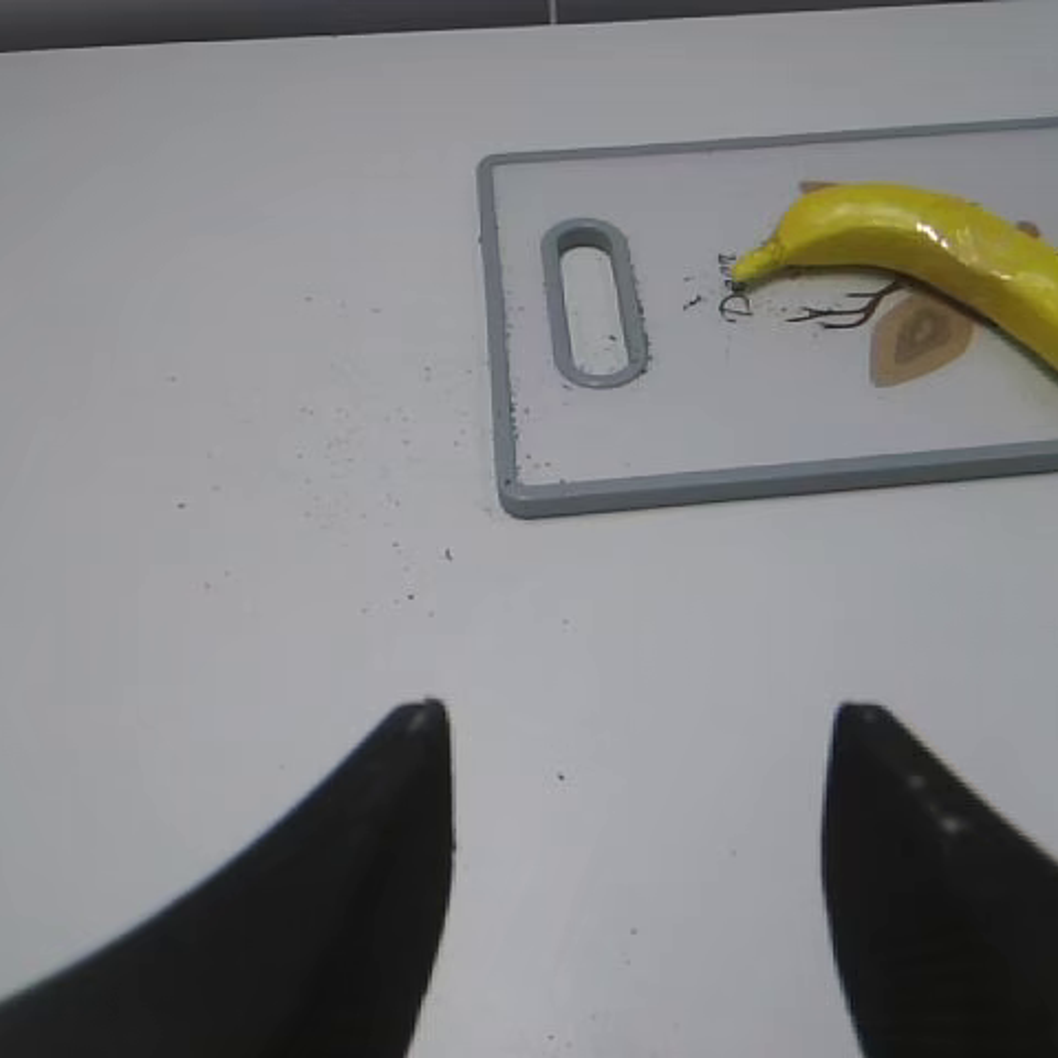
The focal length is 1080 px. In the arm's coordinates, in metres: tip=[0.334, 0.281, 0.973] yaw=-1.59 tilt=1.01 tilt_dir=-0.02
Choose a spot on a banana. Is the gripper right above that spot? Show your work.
Banana: pixel (933, 236)
Going straight down, the gripper lands: below the image
Error right in the image ≈ 0.130 m
Error up in the image ≈ 0.326 m
Image right, in the arm's axes = (cos(yaw), sin(yaw)) = (cos(-1.59), sin(-1.59)) = (-0.019, -1.000)
Image up, in the arm's axes = (-sin(yaw), cos(yaw)) = (1.000, -0.019)
Move = error right × image right + error up × image up = 0.130 × (-0.019, -1.000) + 0.326 × (1.000, -0.019) = (0.324, -0.136) m
Target = tip + move = (0.334, 0.281) + (0.324, -0.136) = (0.658, 0.145) m
Distance to move = √(0.324² + (-0.136)²) = 0.351 m
Lined up (within 0.02 m)? 0.351 ≥ 0.02, so no
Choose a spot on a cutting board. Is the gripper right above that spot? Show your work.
Cutting board: pixel (649, 391)
Going straight down, the gripper lands: below the image
Error right in the image ≈ 0.008 m
Error up in the image ≈ 0.263 m
Image right, in the arm's axes = (cos(yaw), sin(yaw)) = (cos(-1.59), sin(-1.59)) = (-0.019, -1.000)
Image up, in the arm's axes = (-sin(yaw), cos(yaw)) = (1.000, -0.019)
Move = error right × image right + error up × image up = 0.008 × (-0.019, -1.000) + 0.263 × (1.000, -0.019) = (0.263, -0.013) m
Target = tip + move = (0.334, 0.281) + (0.263, -0.013) = (0.597, 0.268) m
Distance to move = √(0.263² + (-0.013)²) = 0.263 m
Lined up (within 0.02 m)? 0.263 ≥ 0.02, so no
